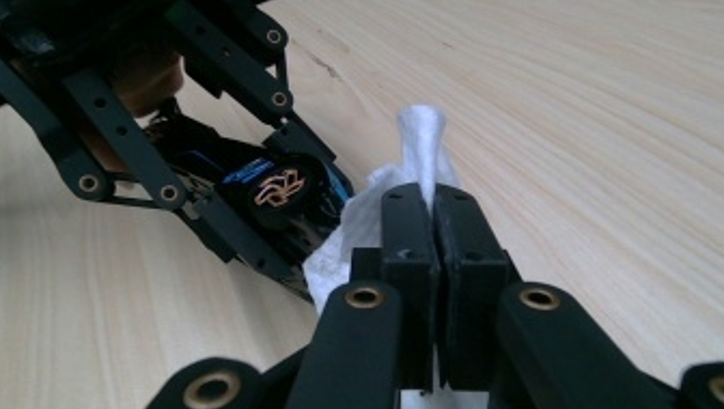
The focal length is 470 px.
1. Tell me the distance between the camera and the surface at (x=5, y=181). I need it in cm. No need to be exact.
33
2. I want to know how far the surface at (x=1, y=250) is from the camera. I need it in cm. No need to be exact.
27
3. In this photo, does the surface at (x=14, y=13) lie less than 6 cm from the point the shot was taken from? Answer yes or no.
No.
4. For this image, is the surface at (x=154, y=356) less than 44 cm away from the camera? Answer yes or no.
Yes.
